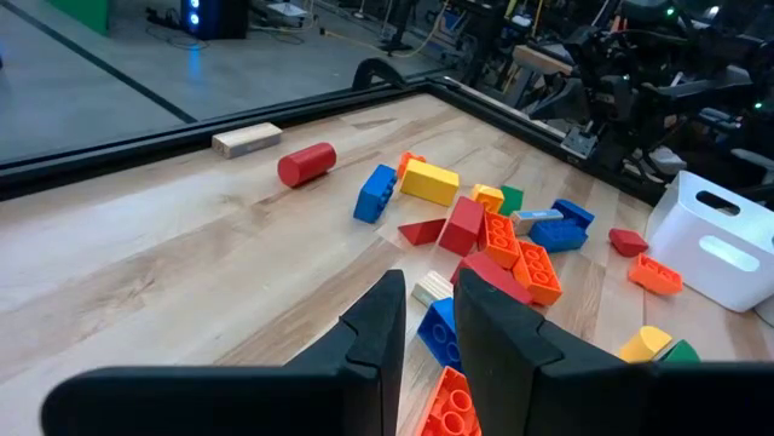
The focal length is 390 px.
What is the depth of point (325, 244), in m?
0.34
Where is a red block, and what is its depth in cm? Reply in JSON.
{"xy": [461, 234], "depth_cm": 37.2}
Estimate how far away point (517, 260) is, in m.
0.38
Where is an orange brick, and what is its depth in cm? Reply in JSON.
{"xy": [533, 268], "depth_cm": 37.1}
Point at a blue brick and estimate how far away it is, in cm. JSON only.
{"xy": [375, 195], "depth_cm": 36.4}
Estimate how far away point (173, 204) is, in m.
0.32
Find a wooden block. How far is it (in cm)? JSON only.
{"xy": [240, 141], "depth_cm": 40.1}
